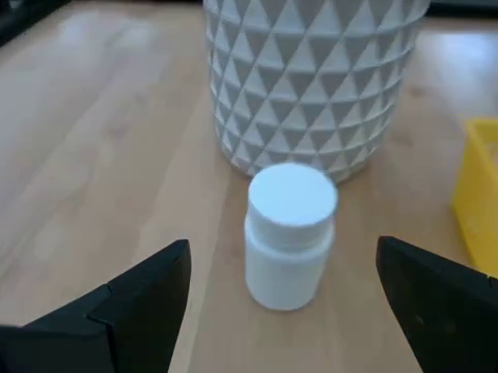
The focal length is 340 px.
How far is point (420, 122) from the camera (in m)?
0.297
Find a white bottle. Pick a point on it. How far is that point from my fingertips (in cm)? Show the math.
Where the fingertips would meet: pixel (281, 248), depth ~ 11.0 cm
White bottle: pixel (293, 193), depth ~ 13.6 cm
Forward = object depth - fingertip depth = 13.6 - 11.0 = 2.6 cm
Right of the fingertips ~ 0.7 cm
Down from the fingertips ~ -1.8 cm
Straight-line distance = sqrt(forward**2 + right**2 + down**2) = sqrt(2.6**2 + 0.7**2 + (-1.8)**2) = 3.2 cm
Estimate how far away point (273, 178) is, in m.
0.142
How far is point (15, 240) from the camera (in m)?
0.208
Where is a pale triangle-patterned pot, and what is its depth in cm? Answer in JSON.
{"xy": [308, 56], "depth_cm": 16.5}
